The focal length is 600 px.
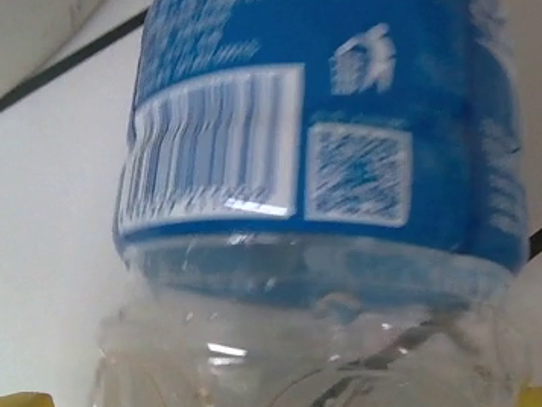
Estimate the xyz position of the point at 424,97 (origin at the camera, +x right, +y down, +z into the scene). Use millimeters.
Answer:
(19, -13, 75)

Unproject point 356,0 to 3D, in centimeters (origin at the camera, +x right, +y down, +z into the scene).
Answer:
(1.1, -2.6, 7.7)

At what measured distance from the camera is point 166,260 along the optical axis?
0.249ft

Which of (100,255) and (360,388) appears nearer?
(360,388)

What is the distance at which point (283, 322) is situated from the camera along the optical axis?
0.272 ft

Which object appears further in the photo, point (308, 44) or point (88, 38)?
point (88, 38)

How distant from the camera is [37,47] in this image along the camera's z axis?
0.139 metres

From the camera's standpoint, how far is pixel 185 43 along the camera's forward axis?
0.082 metres

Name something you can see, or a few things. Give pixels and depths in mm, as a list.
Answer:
- blue label (318, 135): 71 mm

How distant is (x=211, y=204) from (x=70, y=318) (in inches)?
2.87

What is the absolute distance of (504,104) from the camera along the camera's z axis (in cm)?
8.5

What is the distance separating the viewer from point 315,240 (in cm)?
6.5

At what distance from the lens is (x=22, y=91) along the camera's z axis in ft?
0.470

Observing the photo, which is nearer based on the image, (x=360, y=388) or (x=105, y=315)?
(x=360, y=388)

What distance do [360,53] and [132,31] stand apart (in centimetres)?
8.8

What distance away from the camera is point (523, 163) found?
13.5cm

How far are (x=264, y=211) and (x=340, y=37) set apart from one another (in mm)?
25
